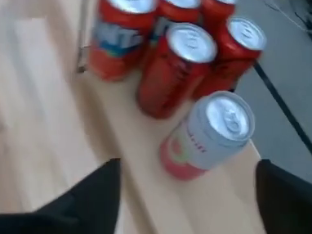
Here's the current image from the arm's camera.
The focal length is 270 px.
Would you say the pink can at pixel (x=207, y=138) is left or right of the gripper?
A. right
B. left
A. right

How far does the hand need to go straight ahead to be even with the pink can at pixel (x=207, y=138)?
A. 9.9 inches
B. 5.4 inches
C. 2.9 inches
B. 5.4 inches

